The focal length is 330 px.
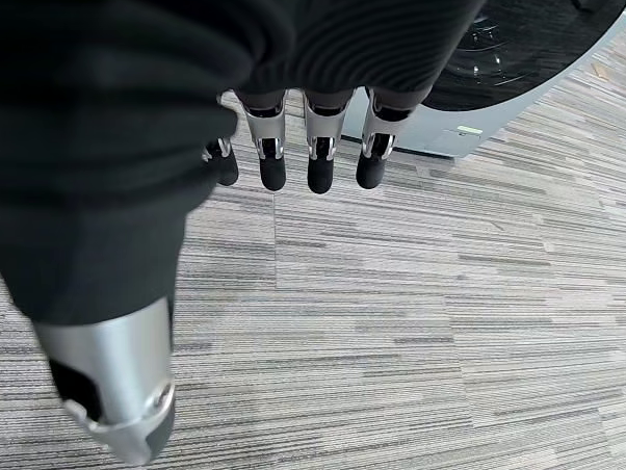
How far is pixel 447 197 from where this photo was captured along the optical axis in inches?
41.19

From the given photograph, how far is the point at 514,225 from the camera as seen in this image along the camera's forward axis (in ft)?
3.649

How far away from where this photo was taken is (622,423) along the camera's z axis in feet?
3.071

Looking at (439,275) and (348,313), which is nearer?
(348,313)

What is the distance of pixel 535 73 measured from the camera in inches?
31.27

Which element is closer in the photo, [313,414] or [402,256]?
[313,414]

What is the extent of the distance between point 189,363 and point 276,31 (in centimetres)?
63.5

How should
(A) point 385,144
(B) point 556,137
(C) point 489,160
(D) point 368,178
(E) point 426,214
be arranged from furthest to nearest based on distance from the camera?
(B) point 556,137
(C) point 489,160
(E) point 426,214
(D) point 368,178
(A) point 385,144

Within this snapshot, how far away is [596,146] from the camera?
61.54 inches

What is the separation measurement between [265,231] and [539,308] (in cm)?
85.1

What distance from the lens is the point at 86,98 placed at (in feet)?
0.133

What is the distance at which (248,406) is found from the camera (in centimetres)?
59.2

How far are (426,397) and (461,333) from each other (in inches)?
8.00

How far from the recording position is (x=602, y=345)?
3.395 ft

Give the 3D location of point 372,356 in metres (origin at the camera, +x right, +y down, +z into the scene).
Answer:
(0.133, 0.273, 0.731)

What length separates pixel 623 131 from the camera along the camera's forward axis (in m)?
1.758

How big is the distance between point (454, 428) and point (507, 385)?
212 millimetres

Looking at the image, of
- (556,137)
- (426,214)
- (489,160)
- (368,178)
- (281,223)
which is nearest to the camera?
(368,178)

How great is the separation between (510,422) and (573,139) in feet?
4.246

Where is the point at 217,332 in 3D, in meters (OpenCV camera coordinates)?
(-0.188, 0.190, 0.625)

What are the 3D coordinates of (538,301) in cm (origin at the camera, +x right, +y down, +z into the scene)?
(67.4, 20.0, 100.9)

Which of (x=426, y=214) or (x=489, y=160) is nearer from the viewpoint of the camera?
(x=426, y=214)

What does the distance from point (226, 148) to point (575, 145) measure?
183.1 cm
